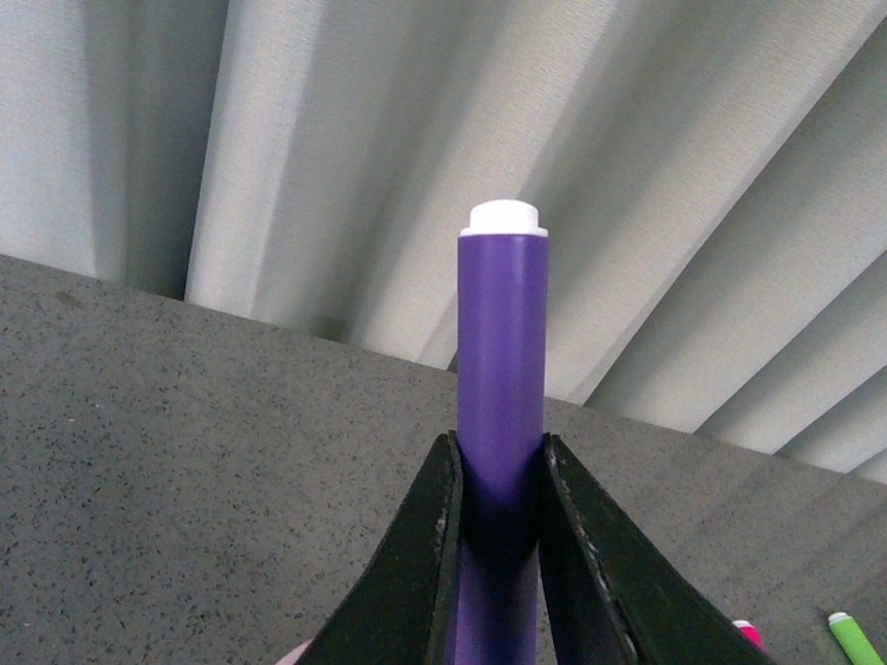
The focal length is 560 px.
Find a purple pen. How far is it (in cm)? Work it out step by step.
Location: (503, 248)
Opposite edges: (458, 432), (542, 433)
Span in pixels = sqrt((542 - 458)**2 + (433 - 432)**2) = 84 px
Real span ~ 1.4 cm
Depth = focal length * real span / span in pixels = 560 * 1.4 / 84 = 9.3 cm
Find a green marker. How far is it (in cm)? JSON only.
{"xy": [851, 637], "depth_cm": 38.4}
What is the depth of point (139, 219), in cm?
35.7
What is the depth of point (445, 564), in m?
0.067
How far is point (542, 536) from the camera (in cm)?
8.7
